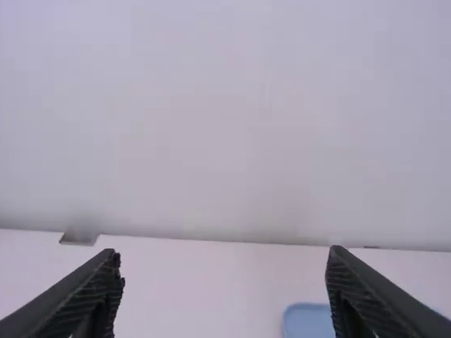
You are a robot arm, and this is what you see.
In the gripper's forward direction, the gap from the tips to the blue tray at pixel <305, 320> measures 23.7 cm.
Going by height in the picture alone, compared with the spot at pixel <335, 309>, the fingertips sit higher.
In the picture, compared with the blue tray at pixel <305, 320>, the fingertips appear higher.
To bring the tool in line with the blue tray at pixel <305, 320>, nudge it right.
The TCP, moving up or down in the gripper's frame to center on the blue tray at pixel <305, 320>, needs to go 35.8 cm down.
